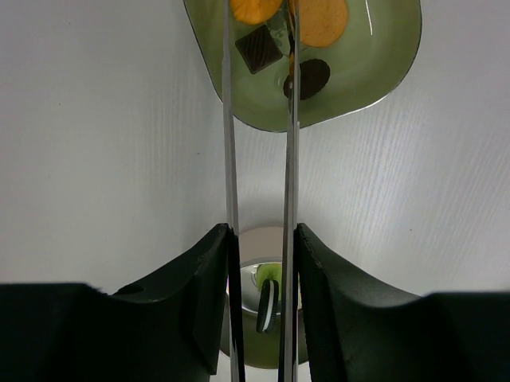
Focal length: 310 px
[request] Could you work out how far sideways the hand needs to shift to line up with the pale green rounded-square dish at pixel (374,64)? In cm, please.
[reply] 8.3 centimetres to the right
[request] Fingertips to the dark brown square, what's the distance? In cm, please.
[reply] 14.6 centimetres
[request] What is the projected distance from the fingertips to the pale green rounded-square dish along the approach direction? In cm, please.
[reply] 13.8 centimetres
